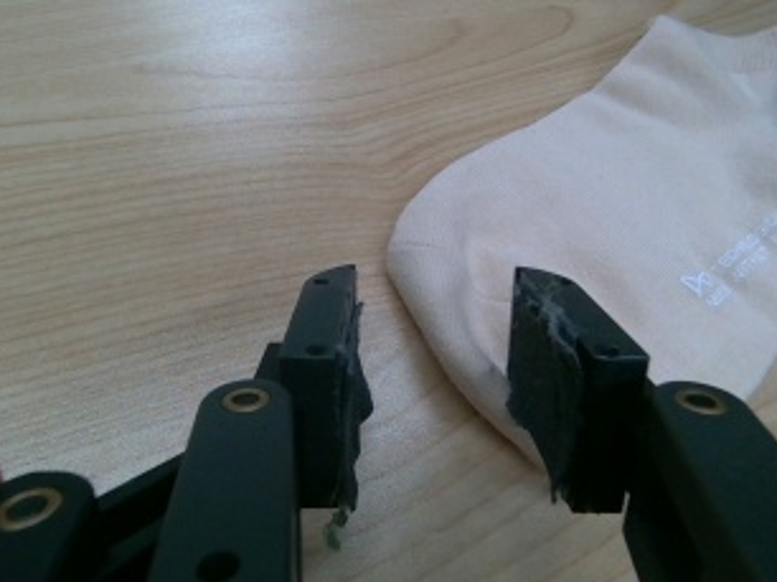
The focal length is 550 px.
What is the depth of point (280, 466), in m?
0.060
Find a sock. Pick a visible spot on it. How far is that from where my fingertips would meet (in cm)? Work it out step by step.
Where the fingertips would meet: pixel (428, 341), depth ≈ 11.4 cm
Sock: pixel (697, 191), depth ≈ 15.3 cm
Ahead = object depth - fingertip depth = 15.3 - 11.4 = 3.9 cm
Right of the fingertips ≈ 7.9 cm
Down from the fingertips ≈ -3.9 cm
Straight-line distance = sqrt(ahead^2 + right^2 + down^2) = sqrt(3.9^2 + 7.9^2 + (-3.9)^2) = 9.6 cm
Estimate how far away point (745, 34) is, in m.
0.198
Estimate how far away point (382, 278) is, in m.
0.124
